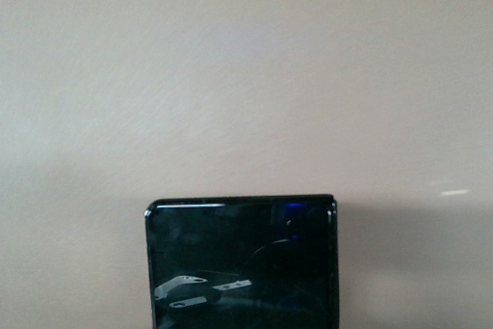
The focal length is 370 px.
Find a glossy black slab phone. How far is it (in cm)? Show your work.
Location: (244, 267)
Opposite edges: (154, 324), (337, 320)
Apparent size = sqrt((337 - 154)^2 + (324 - 320)^2) = 183 px
True size ≈ 7.2 cm
Distance = focal length * true size / apparent size = 370 * 7.2 / 183 = 14.6 cm
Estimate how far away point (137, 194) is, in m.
0.18
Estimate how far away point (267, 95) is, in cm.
17.3
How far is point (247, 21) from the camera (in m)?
0.17
